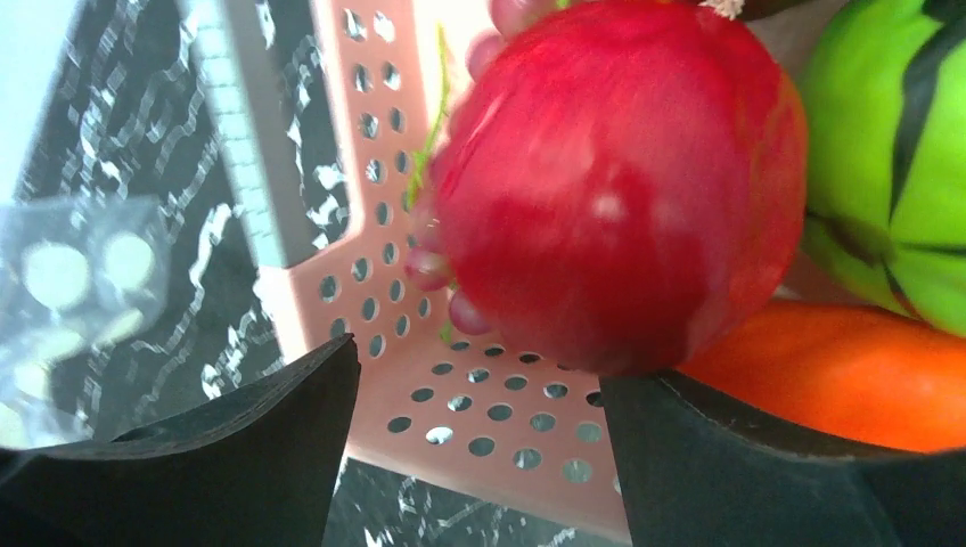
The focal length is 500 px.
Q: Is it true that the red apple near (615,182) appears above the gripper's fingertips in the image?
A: Yes.
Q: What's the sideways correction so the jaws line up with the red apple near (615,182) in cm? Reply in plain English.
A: About 2.5 cm right.
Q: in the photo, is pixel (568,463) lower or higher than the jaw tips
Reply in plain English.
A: Pixel (568,463) is lower in the photo.
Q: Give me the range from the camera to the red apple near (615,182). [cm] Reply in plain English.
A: 8.8 cm, roughly.
